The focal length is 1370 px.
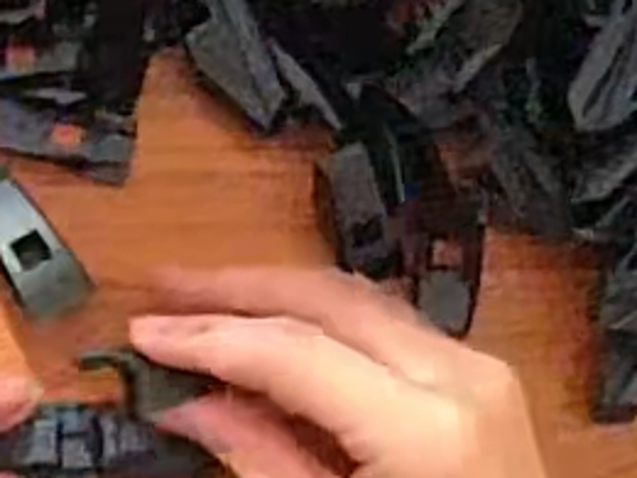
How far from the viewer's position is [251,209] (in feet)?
1.21

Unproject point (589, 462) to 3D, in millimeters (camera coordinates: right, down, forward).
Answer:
(74, 61, 379)

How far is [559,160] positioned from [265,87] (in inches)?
3.16

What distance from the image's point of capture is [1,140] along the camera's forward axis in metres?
0.36

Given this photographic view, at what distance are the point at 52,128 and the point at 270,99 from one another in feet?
0.19

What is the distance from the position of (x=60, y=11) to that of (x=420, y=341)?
130mm

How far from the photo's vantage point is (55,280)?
1.122ft

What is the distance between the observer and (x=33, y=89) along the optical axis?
35.9 centimetres

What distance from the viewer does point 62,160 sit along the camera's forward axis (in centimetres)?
36.3

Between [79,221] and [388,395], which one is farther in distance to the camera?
[79,221]

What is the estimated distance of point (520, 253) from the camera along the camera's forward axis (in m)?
0.37

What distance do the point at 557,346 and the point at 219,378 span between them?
10.4cm

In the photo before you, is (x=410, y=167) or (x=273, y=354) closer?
(x=273, y=354)

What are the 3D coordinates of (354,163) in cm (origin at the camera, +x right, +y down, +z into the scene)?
(0.9, -2.0, 35.8)

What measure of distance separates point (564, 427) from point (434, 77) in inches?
4.00

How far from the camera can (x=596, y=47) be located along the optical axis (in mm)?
361

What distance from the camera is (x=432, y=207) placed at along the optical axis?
0.38 m

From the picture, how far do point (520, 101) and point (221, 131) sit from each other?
8.0cm

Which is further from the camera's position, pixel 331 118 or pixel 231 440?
pixel 331 118

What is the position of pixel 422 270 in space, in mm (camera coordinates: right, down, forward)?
(28, 9, 377)

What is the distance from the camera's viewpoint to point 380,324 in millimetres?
324
